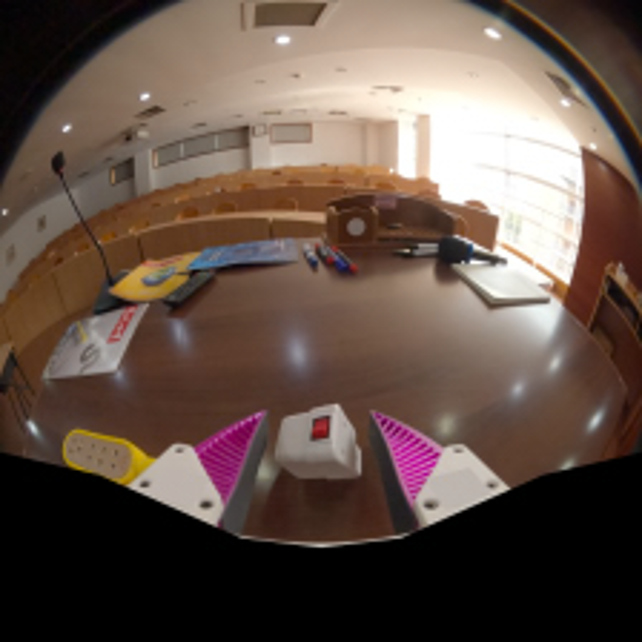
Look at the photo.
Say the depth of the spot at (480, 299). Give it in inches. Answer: 17.2
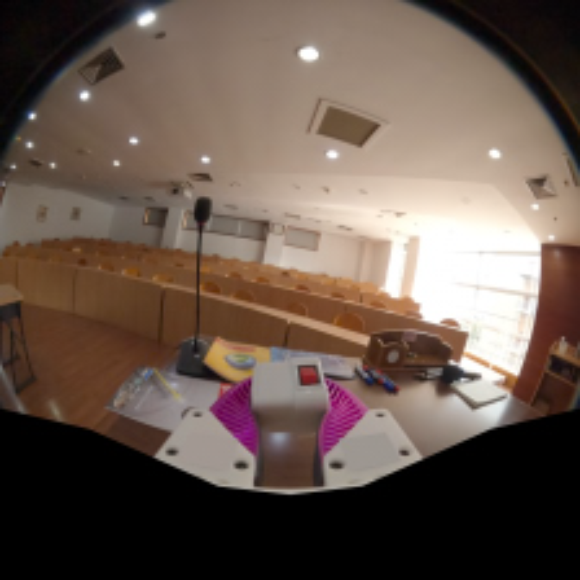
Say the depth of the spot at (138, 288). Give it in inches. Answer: 97.0
